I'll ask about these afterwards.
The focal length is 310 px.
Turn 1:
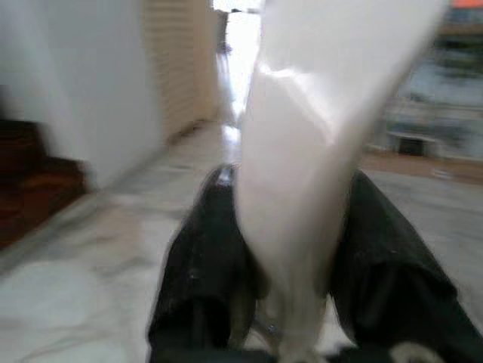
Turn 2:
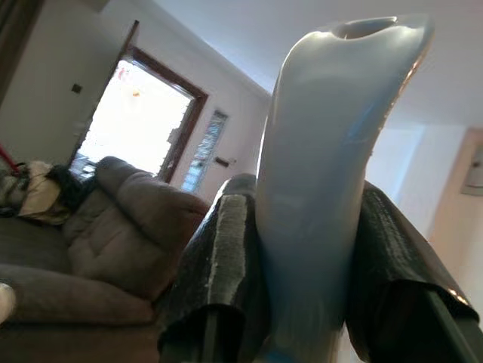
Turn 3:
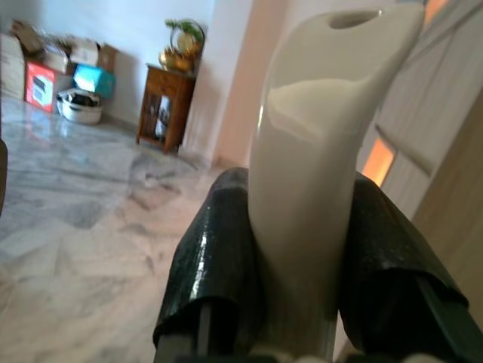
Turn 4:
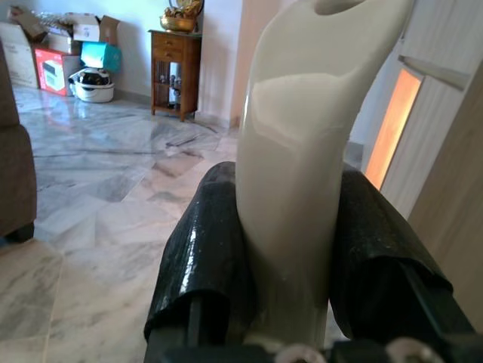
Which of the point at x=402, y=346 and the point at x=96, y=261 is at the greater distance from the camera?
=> the point at x=96, y=261
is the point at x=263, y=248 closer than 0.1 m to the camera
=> yes
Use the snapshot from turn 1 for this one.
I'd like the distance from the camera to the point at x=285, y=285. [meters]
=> 0.064 m
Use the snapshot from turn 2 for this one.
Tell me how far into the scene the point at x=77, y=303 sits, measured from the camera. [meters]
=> 0.869 m
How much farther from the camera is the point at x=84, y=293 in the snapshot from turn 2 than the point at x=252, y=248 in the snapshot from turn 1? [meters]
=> 0.844 m
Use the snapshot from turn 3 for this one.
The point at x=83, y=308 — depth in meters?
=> 0.958 m
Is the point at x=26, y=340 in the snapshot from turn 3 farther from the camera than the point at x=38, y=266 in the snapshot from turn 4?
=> no
